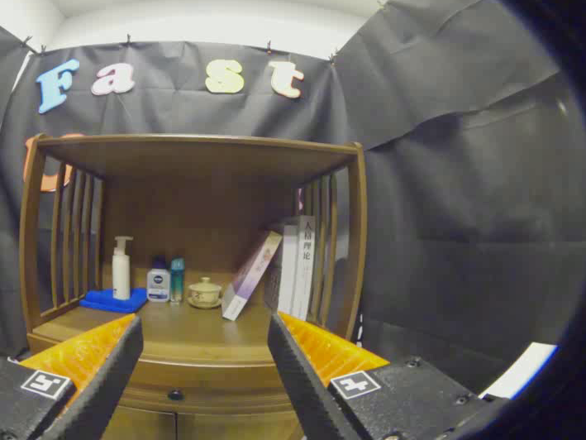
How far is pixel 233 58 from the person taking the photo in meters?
1.260

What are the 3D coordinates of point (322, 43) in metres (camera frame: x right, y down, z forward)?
(0.341, -1.366, 1.457)

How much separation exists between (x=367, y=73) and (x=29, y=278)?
164.3 centimetres

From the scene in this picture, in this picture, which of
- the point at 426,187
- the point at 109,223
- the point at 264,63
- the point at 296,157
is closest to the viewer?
the point at 296,157

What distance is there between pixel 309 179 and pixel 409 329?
833mm

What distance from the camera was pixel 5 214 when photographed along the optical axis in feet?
2.289

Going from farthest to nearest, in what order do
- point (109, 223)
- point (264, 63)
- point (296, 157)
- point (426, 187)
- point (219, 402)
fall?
point (264, 63), point (426, 187), point (109, 223), point (296, 157), point (219, 402)

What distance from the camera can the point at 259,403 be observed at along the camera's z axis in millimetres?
370

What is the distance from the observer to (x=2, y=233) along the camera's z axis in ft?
2.239

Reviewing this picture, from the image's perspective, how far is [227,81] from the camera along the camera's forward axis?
48.67 inches

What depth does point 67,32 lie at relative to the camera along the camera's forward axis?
84.4 cm

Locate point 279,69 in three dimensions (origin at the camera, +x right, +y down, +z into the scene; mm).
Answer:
(-1, -1017, 1354)

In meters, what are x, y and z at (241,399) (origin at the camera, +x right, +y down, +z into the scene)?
(-0.054, 0.364, 0.361)

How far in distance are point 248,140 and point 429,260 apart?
0.881 m

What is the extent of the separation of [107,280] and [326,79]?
163.8 cm

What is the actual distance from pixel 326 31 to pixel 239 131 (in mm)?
1226

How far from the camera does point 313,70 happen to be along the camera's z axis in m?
1.427

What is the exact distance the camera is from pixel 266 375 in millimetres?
375

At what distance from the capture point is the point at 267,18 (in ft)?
4.380

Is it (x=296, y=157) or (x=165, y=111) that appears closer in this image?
(x=296, y=157)

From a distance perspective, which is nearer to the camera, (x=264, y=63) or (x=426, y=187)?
(x=426, y=187)

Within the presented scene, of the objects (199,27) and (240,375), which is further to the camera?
(199,27)

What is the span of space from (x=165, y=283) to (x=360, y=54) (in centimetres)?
159.8
